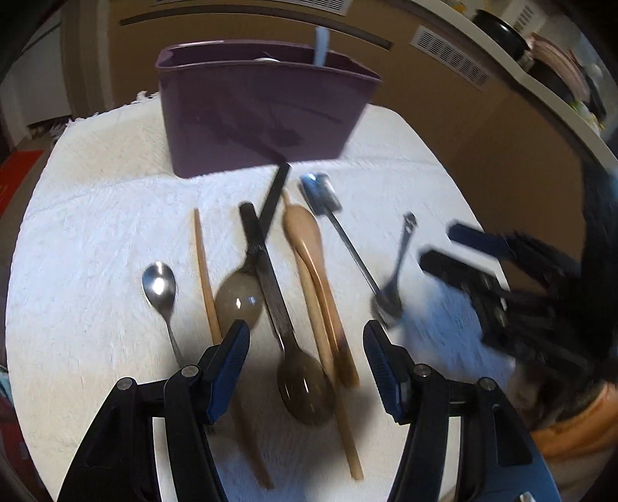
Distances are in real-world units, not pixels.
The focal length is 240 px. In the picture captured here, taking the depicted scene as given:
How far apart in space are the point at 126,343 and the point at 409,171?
0.352 m

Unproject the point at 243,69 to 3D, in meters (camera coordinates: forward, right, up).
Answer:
(0.114, -0.042, 0.127)

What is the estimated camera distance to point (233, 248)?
0.167 meters

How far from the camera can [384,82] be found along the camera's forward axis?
532 mm

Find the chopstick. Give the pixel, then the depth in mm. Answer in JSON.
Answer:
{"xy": [204, 278], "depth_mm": 151}

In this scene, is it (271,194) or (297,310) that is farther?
(271,194)

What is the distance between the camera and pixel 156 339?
0.407 ft

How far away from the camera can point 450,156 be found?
72.0cm

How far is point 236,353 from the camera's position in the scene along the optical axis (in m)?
0.089

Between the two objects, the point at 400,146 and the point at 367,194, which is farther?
the point at 400,146

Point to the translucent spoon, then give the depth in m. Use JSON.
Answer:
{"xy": [240, 299], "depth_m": 0.152}

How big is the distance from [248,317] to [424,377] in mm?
113

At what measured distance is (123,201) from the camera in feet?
0.507

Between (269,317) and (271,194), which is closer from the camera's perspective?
(269,317)

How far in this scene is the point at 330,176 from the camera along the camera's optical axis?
230 mm

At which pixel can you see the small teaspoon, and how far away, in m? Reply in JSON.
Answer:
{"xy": [159, 288], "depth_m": 0.136}

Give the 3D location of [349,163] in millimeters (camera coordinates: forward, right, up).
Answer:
(249, 47, 111)

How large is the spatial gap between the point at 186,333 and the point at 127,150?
0.669 feet

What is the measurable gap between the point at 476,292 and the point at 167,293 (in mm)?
188

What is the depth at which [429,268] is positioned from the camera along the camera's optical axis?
13.7 cm
